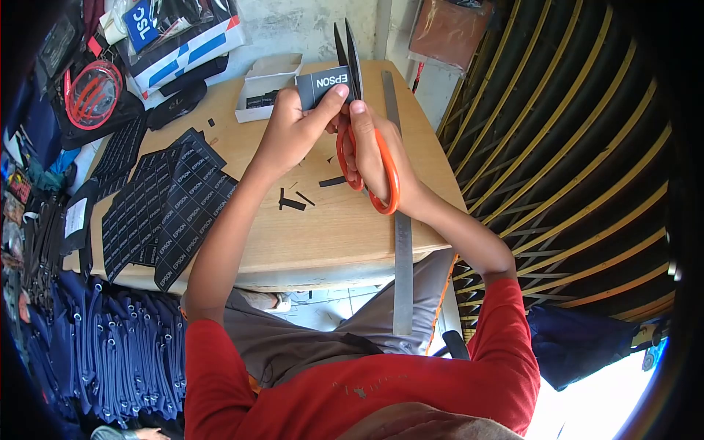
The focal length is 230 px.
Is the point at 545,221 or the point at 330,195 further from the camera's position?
the point at 545,221

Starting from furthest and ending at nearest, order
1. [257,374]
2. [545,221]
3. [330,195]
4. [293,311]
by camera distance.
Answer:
[293,311]
[545,221]
[257,374]
[330,195]

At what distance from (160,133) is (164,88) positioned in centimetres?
17.2

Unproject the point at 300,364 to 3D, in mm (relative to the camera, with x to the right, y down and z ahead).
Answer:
(-82, 300, 401)

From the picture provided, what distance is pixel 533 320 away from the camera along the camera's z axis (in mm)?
405

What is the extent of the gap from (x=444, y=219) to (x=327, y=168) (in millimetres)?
216

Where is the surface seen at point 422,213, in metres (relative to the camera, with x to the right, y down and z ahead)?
(0.094, -0.009, 0.242)

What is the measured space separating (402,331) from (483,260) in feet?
0.51

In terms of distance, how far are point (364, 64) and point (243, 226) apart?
57.4 centimetres

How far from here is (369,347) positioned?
40.7 centimetres

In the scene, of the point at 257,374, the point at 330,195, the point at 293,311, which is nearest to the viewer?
the point at 330,195

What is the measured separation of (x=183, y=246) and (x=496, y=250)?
1.648 ft

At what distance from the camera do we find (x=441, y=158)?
0.39m

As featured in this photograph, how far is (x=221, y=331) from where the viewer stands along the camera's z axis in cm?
24.7

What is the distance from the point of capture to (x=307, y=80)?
0.573 ft

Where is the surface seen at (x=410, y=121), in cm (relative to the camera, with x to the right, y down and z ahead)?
(15.1, -21.2, 42.4)

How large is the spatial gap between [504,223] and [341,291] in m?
0.77

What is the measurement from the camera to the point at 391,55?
555 millimetres

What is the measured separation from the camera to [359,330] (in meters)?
0.48

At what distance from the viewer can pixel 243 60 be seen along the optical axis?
0.54 metres

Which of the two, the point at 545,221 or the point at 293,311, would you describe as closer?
the point at 545,221

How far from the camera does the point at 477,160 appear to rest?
705mm
